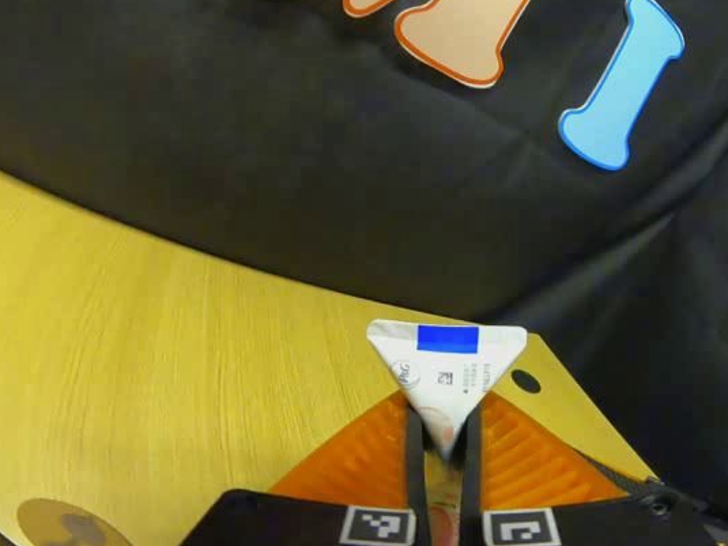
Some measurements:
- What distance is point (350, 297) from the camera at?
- I'd estimate 596 millimeters.
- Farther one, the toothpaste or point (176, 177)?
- Point (176, 177), I'd say.
